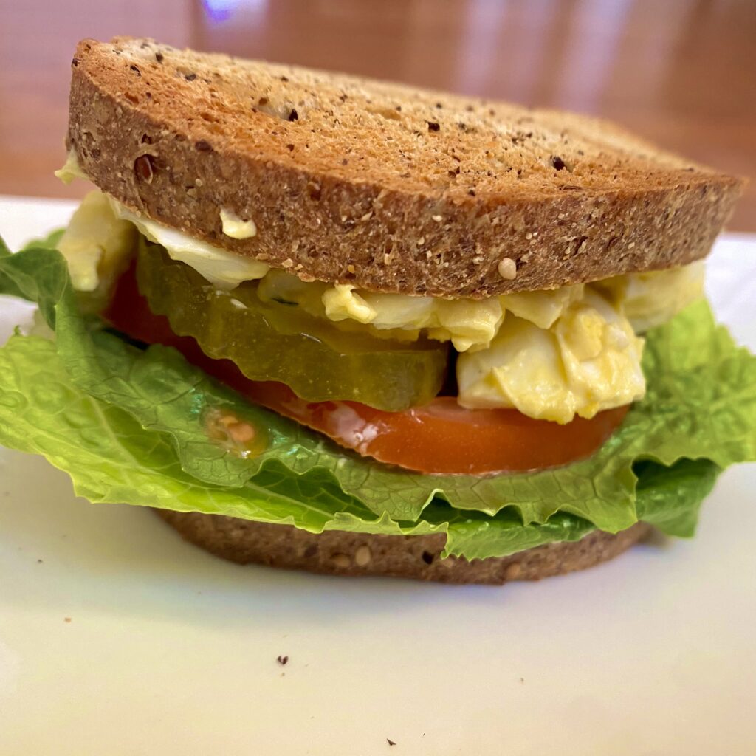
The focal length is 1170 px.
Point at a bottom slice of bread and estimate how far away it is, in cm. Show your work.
Position in the image: (389, 551)
Edges: (159, 513), (638, 540)
Span in the image = √((638 - 159)² + (540 - 513)²) = 480 px
Physical span ≈ 7.8 cm
Depth = focal length · physical span / span in the image = 1170 · 7.8 / 480 = 19.0 cm
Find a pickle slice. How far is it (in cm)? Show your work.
Position in the image: (289, 341)
Edges: (136, 280), (436, 393)
Span in the image = √((436 - 136)² + (393 - 280)²) = 321 px
Physical span ≈ 4.9 cm
Depth = focal length · physical span / span in the image = 1170 · 4.9 / 321 = 17.9 cm
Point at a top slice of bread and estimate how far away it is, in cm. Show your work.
Position in the image: (385, 174)
Edges: (71, 119), (716, 232)
Span in the image = √((716 - 71)² + (232 - 119)²) = 655 px
Physical span ≈ 9.8 cm
Depth = focal length · physical span / span in the image = 1170 · 9.8 / 655 = 17.5 cm
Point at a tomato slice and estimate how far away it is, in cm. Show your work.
Position in the image: (391, 430)
Edges: (104, 313), (592, 452)
Span in the image = √((592 - 104)² + (452 - 313)²) = 507 px
Physical span ≈ 8.2 cm
Depth = focal length · physical span / span in the image = 1170 · 8.2 / 507 = 18.9 cm
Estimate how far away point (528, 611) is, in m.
0.190
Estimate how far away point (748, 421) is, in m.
0.221
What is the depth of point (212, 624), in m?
0.177
